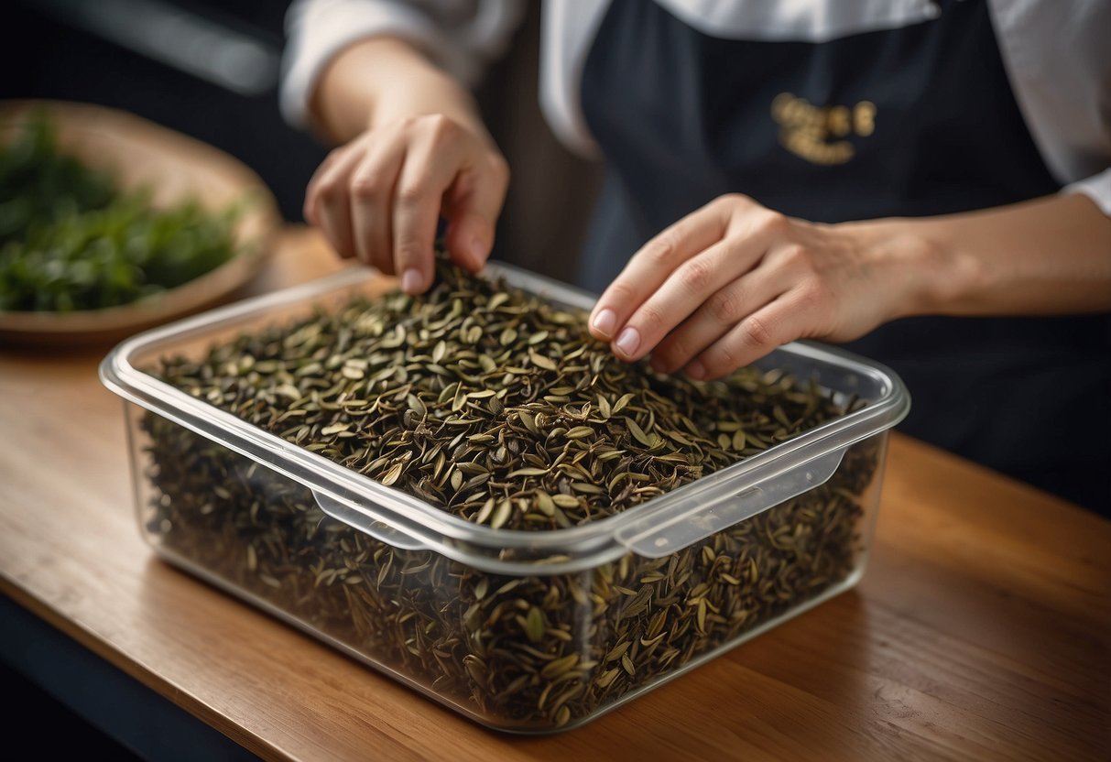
[request] Need to know how long the clear plastic container is before moving on.
[reply] 0.315 metres
[request] Need the container rim's length.
[reply] 0.338 metres
[request] Please determine how far apart the container handle at (725, 510) and the clear plastic container at (484, 577) are.
[reply] 0.110 metres
